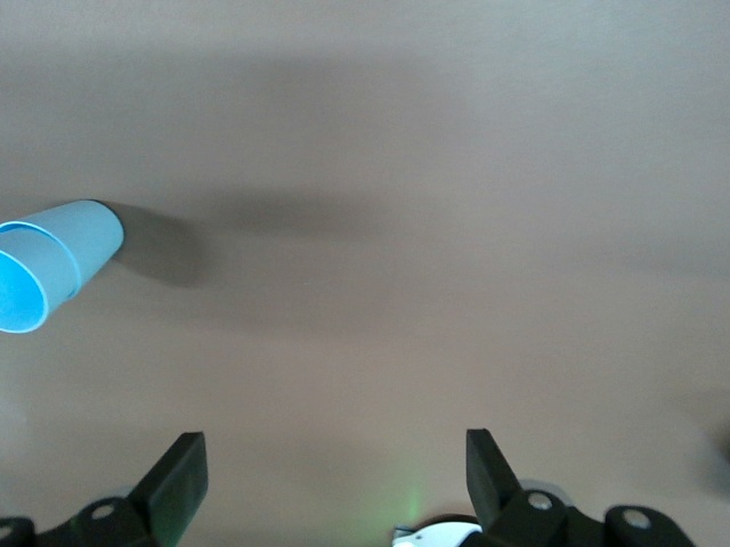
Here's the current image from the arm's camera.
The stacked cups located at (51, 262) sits 13.4 inches from the camera.
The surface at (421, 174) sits 14.6 inches from the camera.
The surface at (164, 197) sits 16.1 inches from the camera.
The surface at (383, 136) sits 14.1 inches from the camera.
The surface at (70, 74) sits 14.3 inches from the camera.
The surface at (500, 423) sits 19.7 inches from the camera.
